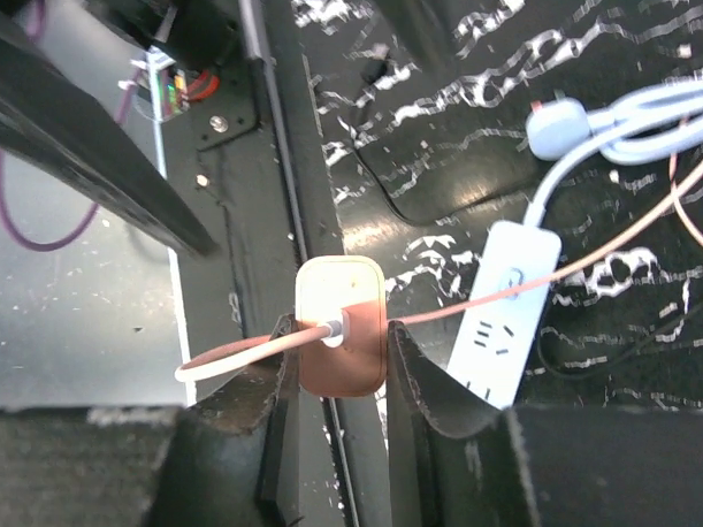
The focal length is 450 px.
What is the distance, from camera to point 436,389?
0.281ft

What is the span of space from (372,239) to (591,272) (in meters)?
0.156

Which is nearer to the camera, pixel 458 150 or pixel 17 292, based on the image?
pixel 458 150

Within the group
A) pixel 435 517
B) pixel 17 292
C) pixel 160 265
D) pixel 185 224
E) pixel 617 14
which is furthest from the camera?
pixel 17 292

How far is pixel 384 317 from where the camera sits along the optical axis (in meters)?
0.134

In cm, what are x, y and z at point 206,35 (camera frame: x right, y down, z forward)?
(-12.5, -19.7, 38.9)

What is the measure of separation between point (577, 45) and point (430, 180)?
136mm

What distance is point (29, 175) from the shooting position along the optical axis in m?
0.519

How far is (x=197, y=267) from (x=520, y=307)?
27.7 centimetres

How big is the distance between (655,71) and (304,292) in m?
0.298

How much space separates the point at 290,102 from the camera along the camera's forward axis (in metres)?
0.402

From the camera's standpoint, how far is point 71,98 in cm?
8.8

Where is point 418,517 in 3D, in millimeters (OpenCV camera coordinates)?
(10, 38, 67)

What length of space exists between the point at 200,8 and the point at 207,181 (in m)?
0.142

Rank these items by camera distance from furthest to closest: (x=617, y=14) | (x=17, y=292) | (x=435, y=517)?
(x=17, y=292)
(x=617, y=14)
(x=435, y=517)

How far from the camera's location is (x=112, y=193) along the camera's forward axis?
93mm

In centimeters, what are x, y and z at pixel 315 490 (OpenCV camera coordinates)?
(-2.7, 17.4, 34.1)

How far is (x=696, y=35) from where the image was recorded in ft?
0.945

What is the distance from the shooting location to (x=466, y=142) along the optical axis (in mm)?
335

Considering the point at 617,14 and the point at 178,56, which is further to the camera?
the point at 178,56

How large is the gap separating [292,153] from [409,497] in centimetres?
35.8

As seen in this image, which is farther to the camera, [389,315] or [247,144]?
[247,144]

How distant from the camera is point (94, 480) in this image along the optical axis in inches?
1.22
